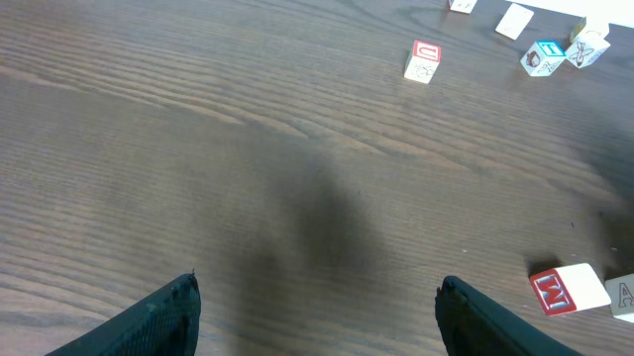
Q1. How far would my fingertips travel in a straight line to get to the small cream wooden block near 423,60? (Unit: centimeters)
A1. 31.7 cm

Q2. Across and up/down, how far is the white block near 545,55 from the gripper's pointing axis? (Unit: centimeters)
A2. right 26.8 cm; up 3.6 cm

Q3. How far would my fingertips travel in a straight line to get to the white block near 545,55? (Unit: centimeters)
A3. 42.9 cm

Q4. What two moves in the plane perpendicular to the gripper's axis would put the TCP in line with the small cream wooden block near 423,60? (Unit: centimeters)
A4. right 11.2 cm; up 3.4 cm

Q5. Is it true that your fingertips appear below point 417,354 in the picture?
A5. no

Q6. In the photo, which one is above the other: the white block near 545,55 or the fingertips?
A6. the white block near 545,55

